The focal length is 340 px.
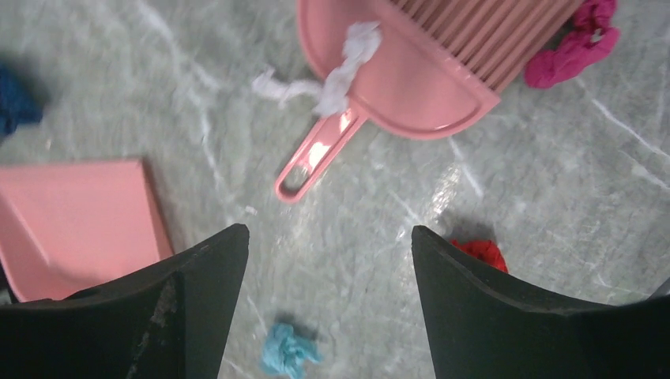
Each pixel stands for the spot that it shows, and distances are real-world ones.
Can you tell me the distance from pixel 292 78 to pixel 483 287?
0.535ft

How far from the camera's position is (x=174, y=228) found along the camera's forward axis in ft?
0.860

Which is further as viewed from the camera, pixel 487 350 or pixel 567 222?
pixel 567 222

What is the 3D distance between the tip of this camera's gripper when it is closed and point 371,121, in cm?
8.6

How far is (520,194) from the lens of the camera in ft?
0.700

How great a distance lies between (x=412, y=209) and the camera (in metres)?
0.228

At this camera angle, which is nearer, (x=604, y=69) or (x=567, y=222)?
(x=604, y=69)

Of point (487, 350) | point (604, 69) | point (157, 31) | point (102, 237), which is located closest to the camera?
point (487, 350)

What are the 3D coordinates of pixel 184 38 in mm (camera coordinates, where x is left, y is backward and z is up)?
(92, -200, 88)

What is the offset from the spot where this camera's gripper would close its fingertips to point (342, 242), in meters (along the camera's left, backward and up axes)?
(-0.007, -0.097, -0.021)

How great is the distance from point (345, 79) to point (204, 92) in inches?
3.62

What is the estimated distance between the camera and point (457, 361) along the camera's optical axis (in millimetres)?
89

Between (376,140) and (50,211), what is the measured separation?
26.5 cm

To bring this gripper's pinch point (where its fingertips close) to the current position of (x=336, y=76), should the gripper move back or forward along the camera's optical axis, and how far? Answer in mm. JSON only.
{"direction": "forward", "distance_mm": 31}

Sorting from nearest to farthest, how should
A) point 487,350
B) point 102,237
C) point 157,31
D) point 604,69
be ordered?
point 487,350 → point 604,69 → point 157,31 → point 102,237

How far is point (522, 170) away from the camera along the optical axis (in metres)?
0.207

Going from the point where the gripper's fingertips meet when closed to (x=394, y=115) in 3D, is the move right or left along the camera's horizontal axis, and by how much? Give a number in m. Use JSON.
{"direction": "right", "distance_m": 0.036}

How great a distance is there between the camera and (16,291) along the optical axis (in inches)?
10.76

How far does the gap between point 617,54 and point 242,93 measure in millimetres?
206

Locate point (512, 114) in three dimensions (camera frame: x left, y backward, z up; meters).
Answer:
(-0.097, -0.194, 0.042)

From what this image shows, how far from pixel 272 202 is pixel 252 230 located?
30mm

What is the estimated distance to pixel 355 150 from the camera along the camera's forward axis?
21.6cm

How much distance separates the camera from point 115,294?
0.072 meters

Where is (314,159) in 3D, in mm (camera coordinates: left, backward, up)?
(17, -219, 18)

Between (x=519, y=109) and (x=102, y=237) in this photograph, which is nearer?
(x=519, y=109)

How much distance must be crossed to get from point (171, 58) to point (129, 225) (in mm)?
138

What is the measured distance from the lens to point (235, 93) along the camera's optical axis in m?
0.211
